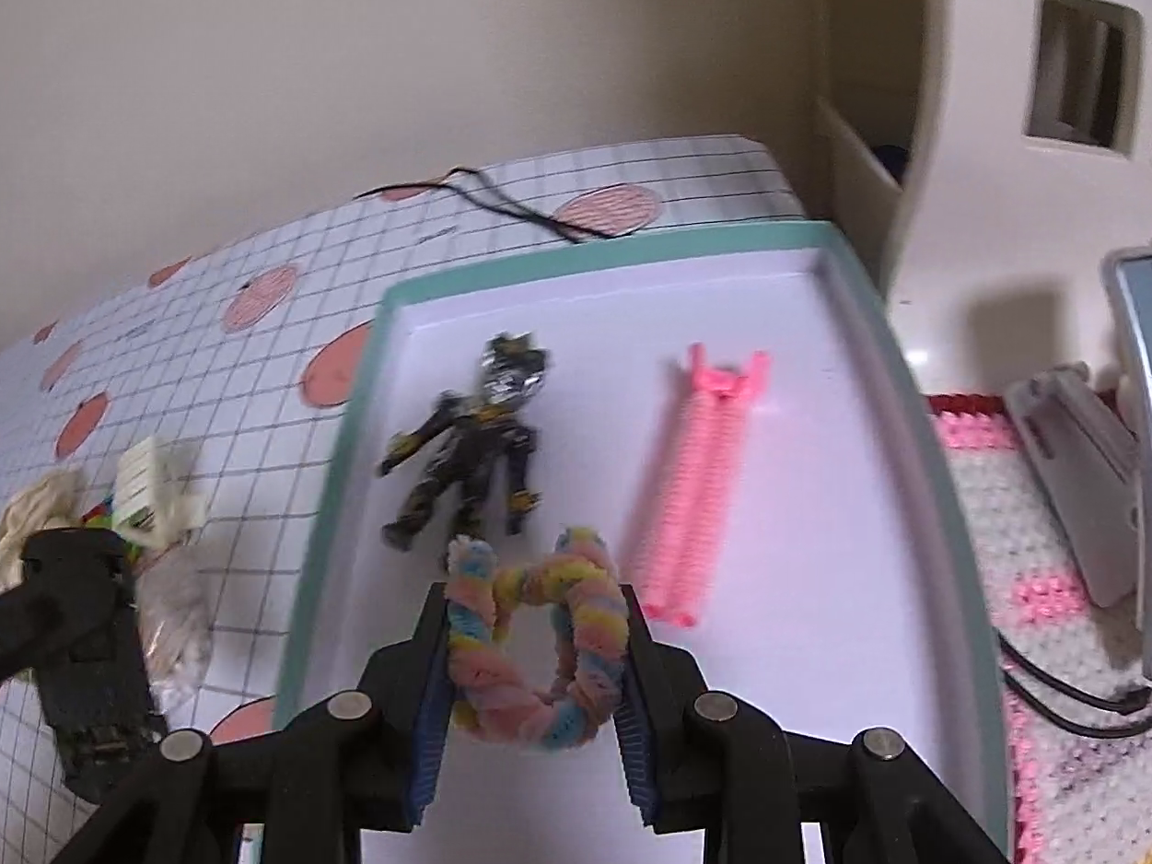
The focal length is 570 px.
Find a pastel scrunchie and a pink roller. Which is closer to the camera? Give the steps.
Pastel scrunchie: at (573, 580), depth: about 11.2 cm
Pink roller: at (676, 572), depth: about 16.9 cm
Compare the depths: 11.2 < 16.9
Closer: pastel scrunchie
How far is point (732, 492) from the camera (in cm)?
20.1
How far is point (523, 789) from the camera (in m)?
0.161
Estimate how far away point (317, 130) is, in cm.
45.1
